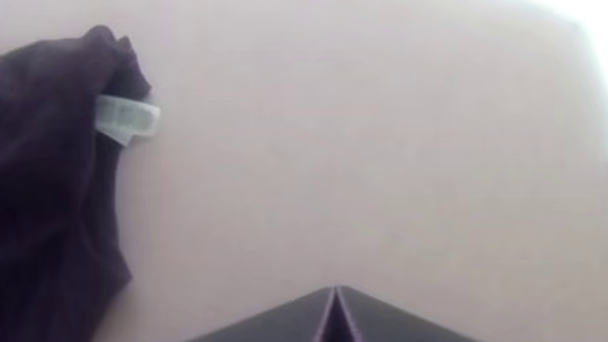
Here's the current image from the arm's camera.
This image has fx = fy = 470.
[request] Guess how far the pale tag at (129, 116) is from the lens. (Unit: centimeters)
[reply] Close to 21.9 cm.
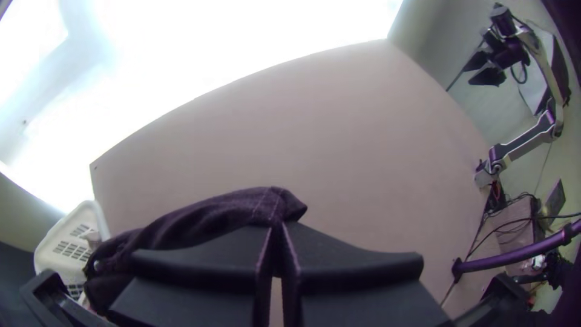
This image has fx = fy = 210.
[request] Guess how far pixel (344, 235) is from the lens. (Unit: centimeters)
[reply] Close to 35.8 cm.
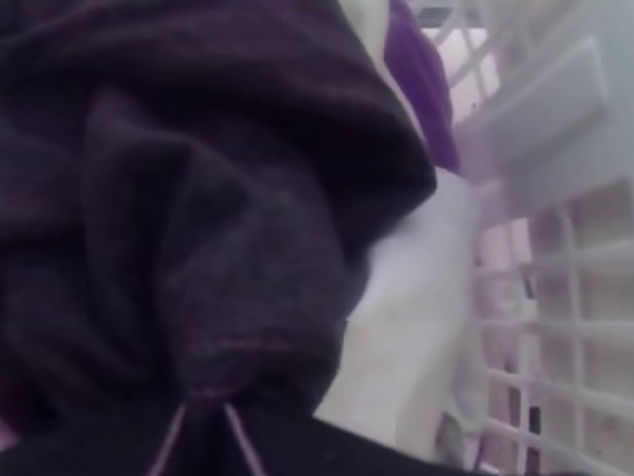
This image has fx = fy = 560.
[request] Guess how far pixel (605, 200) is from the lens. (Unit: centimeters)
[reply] Close to 13.9 cm.
